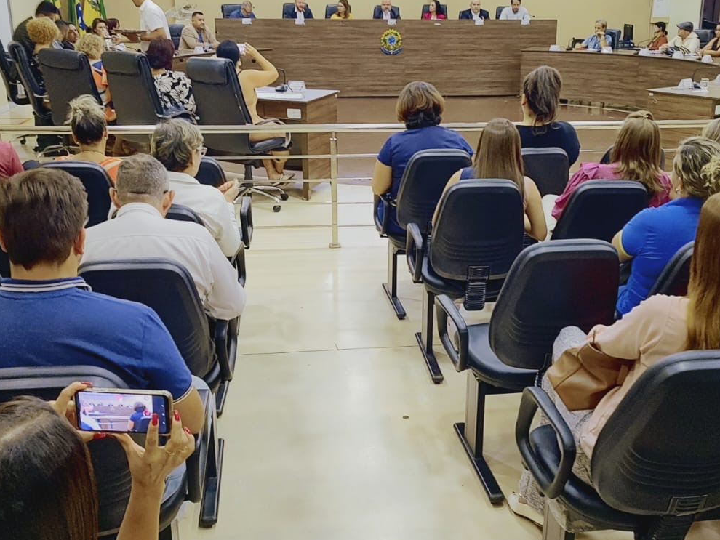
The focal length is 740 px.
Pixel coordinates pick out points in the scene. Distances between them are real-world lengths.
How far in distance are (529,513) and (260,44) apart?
29.7 ft

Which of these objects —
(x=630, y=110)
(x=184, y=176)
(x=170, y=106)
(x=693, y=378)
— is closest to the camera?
(x=693, y=378)

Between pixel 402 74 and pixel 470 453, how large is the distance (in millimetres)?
8833

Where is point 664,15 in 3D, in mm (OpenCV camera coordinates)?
(5837, -4880, 13844)

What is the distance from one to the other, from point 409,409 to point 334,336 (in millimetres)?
730

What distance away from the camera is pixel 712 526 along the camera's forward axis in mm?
2209

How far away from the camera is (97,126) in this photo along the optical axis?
3.36 metres

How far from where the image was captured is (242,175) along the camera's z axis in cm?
663

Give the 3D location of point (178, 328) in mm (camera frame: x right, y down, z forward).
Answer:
(-490, 157, 2028)

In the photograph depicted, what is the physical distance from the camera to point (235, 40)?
33.0 ft

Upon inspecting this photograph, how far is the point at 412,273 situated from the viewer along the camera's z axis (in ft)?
10.6

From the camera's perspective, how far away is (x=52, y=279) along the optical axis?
1.52 metres

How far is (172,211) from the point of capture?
258 cm

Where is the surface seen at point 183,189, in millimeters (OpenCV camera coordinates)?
(-672, -309, 2850)

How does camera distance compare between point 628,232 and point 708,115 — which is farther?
point 708,115

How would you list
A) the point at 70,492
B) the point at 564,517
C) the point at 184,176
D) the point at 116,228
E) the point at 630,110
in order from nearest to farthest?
the point at 70,492
the point at 564,517
the point at 116,228
the point at 184,176
the point at 630,110

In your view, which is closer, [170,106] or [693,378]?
[693,378]

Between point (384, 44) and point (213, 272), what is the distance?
884 cm

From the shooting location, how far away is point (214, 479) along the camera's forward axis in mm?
2426

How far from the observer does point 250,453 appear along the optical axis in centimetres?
262

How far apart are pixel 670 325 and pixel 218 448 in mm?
1644

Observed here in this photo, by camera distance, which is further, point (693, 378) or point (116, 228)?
point (116, 228)

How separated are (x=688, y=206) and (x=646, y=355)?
81 centimetres
